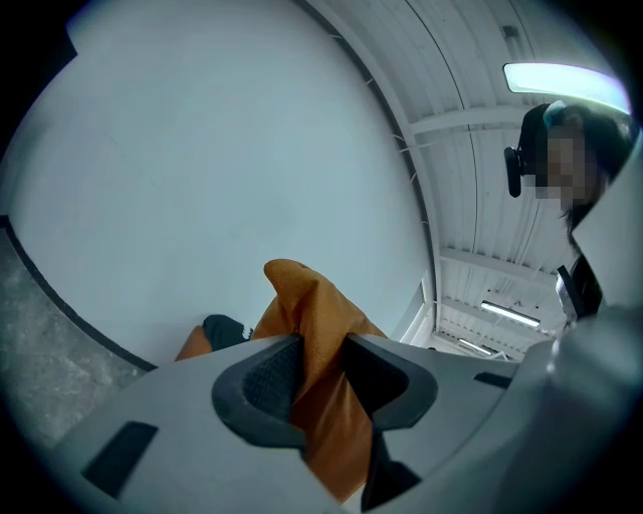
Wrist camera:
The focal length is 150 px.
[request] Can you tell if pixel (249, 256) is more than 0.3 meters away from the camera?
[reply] yes
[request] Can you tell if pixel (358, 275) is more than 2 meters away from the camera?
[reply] no
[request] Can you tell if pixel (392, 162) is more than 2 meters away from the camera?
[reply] no
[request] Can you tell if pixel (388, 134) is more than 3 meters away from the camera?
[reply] no
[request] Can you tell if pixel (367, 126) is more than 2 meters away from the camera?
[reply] no
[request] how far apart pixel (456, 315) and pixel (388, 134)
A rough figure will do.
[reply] My estimate is 185 inches.
